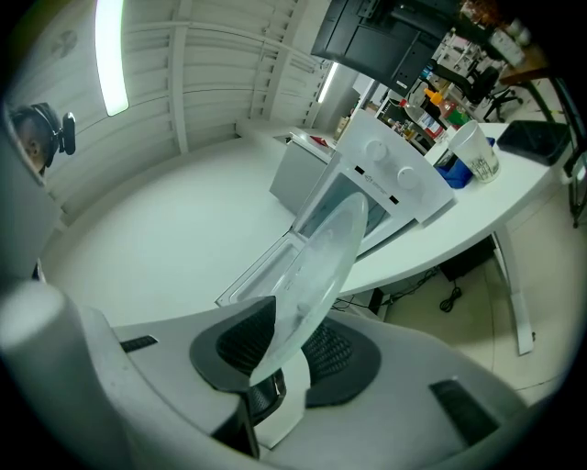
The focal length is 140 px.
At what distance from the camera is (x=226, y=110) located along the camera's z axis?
4.785 ft

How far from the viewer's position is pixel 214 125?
149.6 cm

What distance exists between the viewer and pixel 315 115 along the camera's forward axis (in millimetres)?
2615

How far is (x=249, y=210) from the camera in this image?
3.862 feet

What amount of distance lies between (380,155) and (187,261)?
3.639 ft

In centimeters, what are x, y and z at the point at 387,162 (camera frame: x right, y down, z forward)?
(18.0, -13.5, 21.7)

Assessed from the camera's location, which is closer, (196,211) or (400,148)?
(400,148)

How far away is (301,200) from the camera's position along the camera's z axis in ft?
3.712

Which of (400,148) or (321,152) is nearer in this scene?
(400,148)

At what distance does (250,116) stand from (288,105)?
83.5 cm

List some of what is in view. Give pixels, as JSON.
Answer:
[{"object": "plate", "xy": [315, 274]}]

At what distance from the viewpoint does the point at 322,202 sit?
0.416 m

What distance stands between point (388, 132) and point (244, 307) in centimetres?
32.2

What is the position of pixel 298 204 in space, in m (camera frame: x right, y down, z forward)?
(0.047, -0.251, 1.166)

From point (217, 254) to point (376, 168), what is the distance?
100.1cm

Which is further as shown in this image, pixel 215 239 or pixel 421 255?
pixel 215 239

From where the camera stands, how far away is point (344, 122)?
2.414 m

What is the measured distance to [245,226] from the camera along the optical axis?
1.084 meters
